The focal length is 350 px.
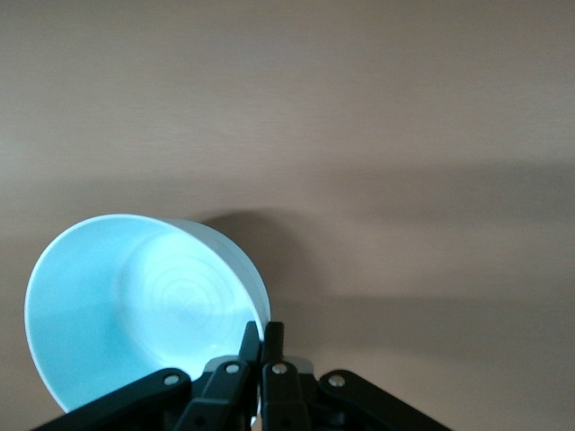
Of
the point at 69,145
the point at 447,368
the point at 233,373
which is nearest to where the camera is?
the point at 233,373

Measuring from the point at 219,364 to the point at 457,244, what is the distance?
0.446 ft

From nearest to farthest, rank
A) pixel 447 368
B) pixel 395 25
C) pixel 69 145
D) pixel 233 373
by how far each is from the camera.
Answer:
pixel 233 373
pixel 395 25
pixel 447 368
pixel 69 145

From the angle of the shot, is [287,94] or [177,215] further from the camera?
[177,215]

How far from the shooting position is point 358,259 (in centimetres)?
19.7

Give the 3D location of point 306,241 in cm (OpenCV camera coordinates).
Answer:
(1.0, 1.4, 20.2)

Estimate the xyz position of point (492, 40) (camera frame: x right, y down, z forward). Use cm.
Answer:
(9.9, -8.6, 16.7)

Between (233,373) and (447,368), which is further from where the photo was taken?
(447,368)

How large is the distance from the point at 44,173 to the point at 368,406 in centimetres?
24.5

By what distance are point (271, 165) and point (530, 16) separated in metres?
0.145

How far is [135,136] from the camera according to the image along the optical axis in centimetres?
21.4

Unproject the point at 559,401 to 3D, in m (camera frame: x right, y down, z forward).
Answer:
(0.148, 0.101, 0.189)

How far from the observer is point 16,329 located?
0.853 ft

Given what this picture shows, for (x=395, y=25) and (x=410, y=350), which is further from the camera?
(x=410, y=350)

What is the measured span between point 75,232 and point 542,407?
261mm

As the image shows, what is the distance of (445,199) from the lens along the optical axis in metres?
0.184

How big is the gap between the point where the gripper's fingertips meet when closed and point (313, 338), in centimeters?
5.5

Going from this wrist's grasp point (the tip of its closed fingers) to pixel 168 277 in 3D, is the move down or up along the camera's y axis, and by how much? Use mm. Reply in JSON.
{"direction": "up", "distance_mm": 24}

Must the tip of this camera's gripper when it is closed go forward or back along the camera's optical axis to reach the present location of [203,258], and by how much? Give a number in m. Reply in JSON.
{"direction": "forward", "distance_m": 0.031}

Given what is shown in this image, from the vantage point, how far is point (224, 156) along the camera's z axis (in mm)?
204

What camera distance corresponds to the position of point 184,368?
0.203 meters

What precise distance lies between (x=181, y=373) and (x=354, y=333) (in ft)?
0.388

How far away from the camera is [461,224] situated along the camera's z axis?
184 millimetres

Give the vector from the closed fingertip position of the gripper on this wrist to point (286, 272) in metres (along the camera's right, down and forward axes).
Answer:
(0.009, -0.027, 0.044)

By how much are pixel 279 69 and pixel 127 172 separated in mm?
115

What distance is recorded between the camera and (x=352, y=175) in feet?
0.626

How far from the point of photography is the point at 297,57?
0.187m
